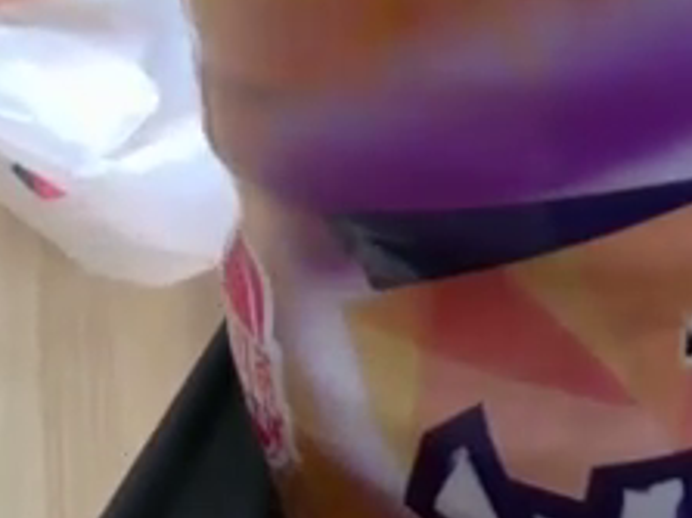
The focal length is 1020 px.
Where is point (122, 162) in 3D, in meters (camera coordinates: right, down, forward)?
(-0.049, -0.021, 0.238)

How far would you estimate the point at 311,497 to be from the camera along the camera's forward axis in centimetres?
8.1

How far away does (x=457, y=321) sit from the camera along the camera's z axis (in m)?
0.066

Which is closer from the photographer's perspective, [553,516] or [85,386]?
[553,516]

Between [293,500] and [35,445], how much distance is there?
7.79 inches

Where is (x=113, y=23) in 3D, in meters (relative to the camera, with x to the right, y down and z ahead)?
(-0.065, -0.066, 0.302)

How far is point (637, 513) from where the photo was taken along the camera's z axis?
68mm

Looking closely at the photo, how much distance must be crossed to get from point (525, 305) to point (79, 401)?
253mm

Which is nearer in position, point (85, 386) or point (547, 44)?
point (547, 44)

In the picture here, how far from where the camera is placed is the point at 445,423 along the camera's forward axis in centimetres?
6.9

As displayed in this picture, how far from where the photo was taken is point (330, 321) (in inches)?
2.80

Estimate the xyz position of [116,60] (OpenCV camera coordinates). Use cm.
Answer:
(-6.1, -5.3, 28.7)

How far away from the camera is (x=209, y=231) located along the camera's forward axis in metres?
0.287

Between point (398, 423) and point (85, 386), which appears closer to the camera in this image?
point (398, 423)

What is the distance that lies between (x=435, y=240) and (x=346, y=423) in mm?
17

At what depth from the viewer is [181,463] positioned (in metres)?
0.094

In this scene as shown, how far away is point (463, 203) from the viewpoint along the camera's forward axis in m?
0.062

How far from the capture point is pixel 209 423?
0.098 meters

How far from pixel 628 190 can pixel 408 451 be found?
25 mm

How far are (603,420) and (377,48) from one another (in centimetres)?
2.8
